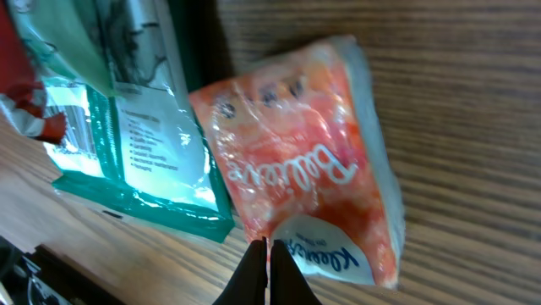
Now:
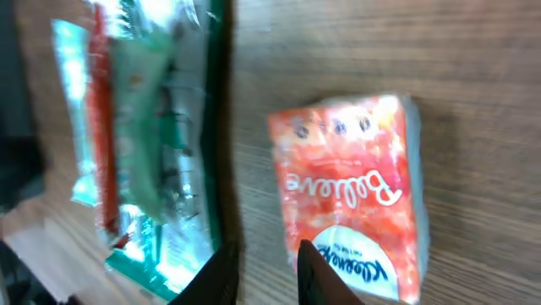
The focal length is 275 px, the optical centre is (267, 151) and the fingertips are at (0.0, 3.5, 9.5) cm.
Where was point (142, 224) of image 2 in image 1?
[89, 114]
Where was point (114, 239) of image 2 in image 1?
[32, 122]
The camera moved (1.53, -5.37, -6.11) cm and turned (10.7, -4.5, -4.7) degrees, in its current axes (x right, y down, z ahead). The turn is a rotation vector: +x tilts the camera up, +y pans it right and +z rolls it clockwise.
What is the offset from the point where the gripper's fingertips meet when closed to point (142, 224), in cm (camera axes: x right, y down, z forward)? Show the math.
Same point in image 1: (89, 114)
Lens distortion: small
Corrected for the turn = (89, 114) rotated by (-10.7, 4.5, 4.7) degrees = (121, 153)
Parallax in y = 153 - 224 = -71 px
Pixels from centre = 153 - 151 = 2 px
Depth = (focal length * move down - pixels from centre * move ahead) / parallax = (275 * (-5.37) - 2 * (-6.11)) / (-71) = (-1476.75 - (-12.22)) / (-71) = -1464.53 / (-71) = 20.6 cm
Right of the camera = (x - centre x) * depth / focal length = (142 - 267) * 20.6 / 275 = -9.4 cm
Down from the camera = (y - centre y) * depth / focal length = (224 - 151) * 20.6 / 275 = 5.5 cm
Offset = (right, down, depth) - fingertips = (-9.4, 5.5, 20.6) - (0.0, 3.5, 9.5) = (-9.4, 2.0, 11.1) cm
Between the fingers? no
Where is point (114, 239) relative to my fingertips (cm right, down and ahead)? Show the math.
Same point in image 1: (32, 122)
Lens distortion: small
Corrected for the turn = (32, 122) rotated by (-10.7, 4.5, 4.7) degrees = (70, 157)
Parallax in y = 157 - 239 = -82 px
Pixels from centre = 157 - 151 = 6 px
Depth = (focal length * move down - pixels from centre * move ahead) / parallax = (275 * (-5.37) - 6 * (-6.11)) / (-82) = (-1476.75 - (-36.66)) / (-82) = -1440.09 / (-82) = 17.6 cm
Right of the camera = (x - centre x) * depth / focal length = (114 - 267) * 17.6 / 275 = -9.8 cm
Down from the camera = (y - centre y) * depth / focal length = (239 - 151) * 17.6 / 275 = 5.6 cm
Offset = (right, down, depth) - fingertips = (-9.8, 5.6, 17.6) - (0.0, 3.5, 9.5) = (-9.8, 2.1, 8.1) cm
Between the fingers? no
